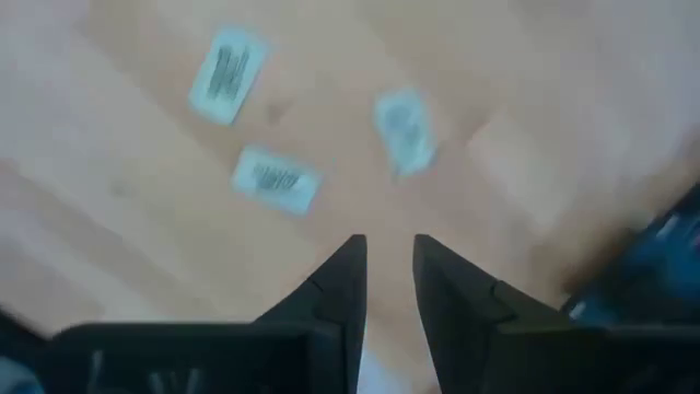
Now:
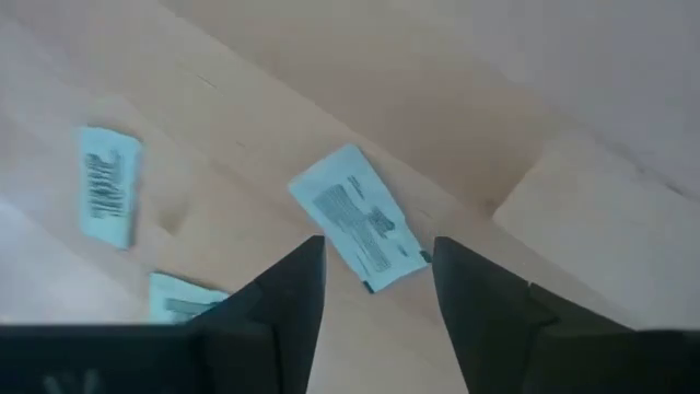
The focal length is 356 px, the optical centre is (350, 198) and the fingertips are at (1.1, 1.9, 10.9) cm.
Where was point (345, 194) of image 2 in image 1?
[404, 111]
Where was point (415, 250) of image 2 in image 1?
[429, 152]
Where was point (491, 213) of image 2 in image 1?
[469, 138]
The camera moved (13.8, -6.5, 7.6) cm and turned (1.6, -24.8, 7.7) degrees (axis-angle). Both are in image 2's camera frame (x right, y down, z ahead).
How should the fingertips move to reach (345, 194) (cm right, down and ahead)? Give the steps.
Same point in image 1: (404, 111)
Lens distortion: small
Corrected for the turn = (404, 111) rotated by (-1.6, 24.8, -7.7) degrees = (568, 88)
Parallax in x = 568 - 345 = 223 px
Pixels from centre = 568 - 350 = 218 px
Depth = (focal length · move right - pixels from centre · move ahead) / parallax = (356 · 13.8 - 218 · 7.6) / 223 = (4912.8 - 1656.8) / 223 = 3256 / 223 = 14.6 cm
Right of the camera = (x - centre x) · depth / focal length = (345 - 350) · 14.6 / 356 = -0.2 cm
Down from the camera = (y - centre y) · depth / focal length = (194 - 198) · 14.6 / 356 = -0.2 cm
Offset = (right, down, depth) - fingertips = (-0.2, -0.2, 14.6) - (1.1, 1.9, 10.9) = (-1.3, -2.1, 3.7) cm
Between the fingers? no
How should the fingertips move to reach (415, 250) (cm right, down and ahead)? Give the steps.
Same point in image 1: (429, 152)
Lens distortion: small
Corrected for the turn = (429, 152) rotated by (-1.6, 24.8, -7.7) degrees = (611, 129)
Parallax in x = 611 - 415 = 196 px
Pixels from centre = 611 - 350 = 261 px
Depth = (focal length · move right - pixels from centre · move ahead) / parallax = (356 · 13.8 - 261 · 7.6) / 196 = (4912.8 - 1983.6) / 196 = 2929.2 / 196 = 14.9 cm
Right of the camera = (x - centre x) · depth / focal length = (415 - 350) · 14.9 / 356 = 2.7 cm
Down from the camera = (y - centre y) · depth / focal length = (250 - 198) · 14.9 / 356 = 2.2 cm
Offset = (right, down, depth) - fingertips = (2.7, 2.2, 14.9) - (1.1, 1.9, 10.9) = (1.6, 0.3, 4.0) cm
Between the fingers? no
